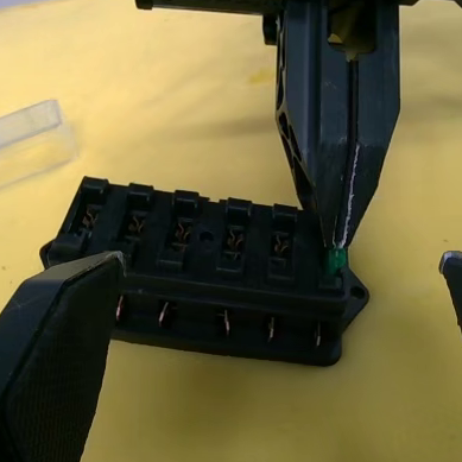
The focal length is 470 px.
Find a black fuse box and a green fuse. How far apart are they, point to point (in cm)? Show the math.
Black fuse box: at (227, 278), depth ≈ 13.4 cm
Green fuse: at (337, 255), depth ≈ 13.3 cm
Difference across the image ≈ 3.2 cm
Depth difference = 13.4 - 13.3 = 0.1 cm
Total distance = √(difference across the image² + depth difference²) = √(3.2² + 0.1²) = 3.2 cm
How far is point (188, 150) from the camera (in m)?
0.227
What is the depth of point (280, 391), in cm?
13.0
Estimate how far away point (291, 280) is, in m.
0.130
